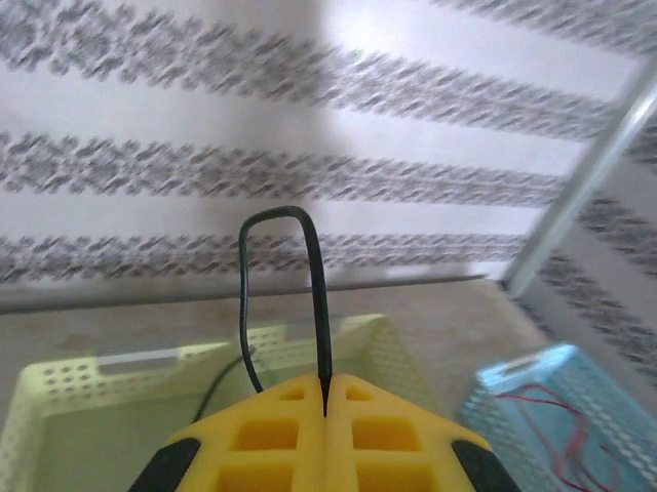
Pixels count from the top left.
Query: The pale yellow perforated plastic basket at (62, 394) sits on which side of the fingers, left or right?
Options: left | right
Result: left
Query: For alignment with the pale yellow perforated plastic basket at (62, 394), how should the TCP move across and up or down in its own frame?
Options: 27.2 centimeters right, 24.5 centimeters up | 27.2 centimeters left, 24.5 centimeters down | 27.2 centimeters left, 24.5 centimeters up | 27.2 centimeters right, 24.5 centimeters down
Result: 27.2 centimeters left, 24.5 centimeters down
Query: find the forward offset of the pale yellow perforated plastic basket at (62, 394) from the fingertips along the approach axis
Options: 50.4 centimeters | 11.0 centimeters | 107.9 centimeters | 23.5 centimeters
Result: 23.5 centimeters
